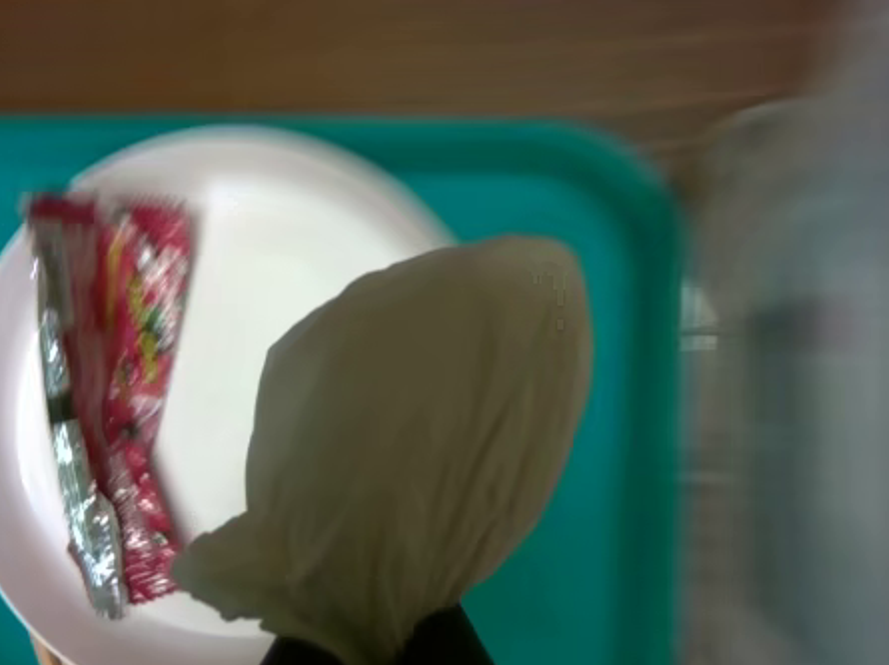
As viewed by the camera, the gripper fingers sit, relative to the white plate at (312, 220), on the right.
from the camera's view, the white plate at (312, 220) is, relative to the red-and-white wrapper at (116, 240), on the right.
